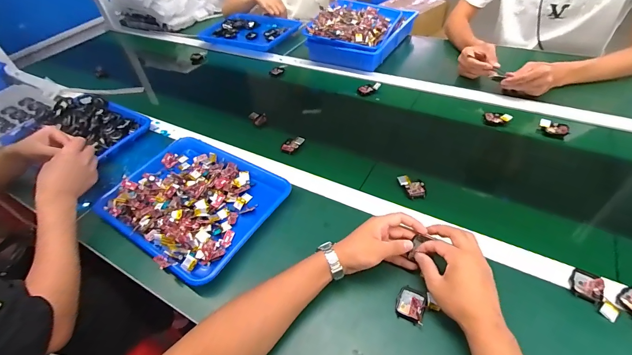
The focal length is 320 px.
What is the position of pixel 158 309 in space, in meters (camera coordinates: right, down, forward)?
(-0.387, 0.324, 0.775)

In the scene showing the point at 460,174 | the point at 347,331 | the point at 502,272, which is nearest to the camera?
the point at 347,331

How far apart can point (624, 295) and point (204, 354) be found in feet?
1.83

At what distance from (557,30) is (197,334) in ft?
3.69

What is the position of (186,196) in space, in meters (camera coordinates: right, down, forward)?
(-0.244, 0.035, 0.594)

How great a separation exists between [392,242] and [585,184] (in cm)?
89.7

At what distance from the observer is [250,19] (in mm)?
1179

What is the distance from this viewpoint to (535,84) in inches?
28.02

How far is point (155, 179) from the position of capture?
0.67 metres

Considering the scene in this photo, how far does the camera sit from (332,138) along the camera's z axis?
1.55 metres

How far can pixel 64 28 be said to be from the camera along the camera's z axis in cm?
158.6

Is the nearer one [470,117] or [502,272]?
[502,272]

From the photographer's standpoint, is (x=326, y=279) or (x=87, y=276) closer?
(x=326, y=279)

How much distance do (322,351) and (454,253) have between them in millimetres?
218

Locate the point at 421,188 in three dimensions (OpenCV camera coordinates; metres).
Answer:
(0.197, 0.021, 0.593)

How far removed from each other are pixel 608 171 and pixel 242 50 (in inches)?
47.76

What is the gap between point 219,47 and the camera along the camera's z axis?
1.13 metres

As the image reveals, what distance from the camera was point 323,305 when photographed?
1.523 feet

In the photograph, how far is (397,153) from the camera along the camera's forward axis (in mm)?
1402

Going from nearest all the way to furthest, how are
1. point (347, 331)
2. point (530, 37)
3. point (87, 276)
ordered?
1. point (347, 331)
2. point (87, 276)
3. point (530, 37)

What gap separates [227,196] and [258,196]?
61 mm

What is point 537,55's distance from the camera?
3.089ft

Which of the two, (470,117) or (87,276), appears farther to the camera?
(470,117)
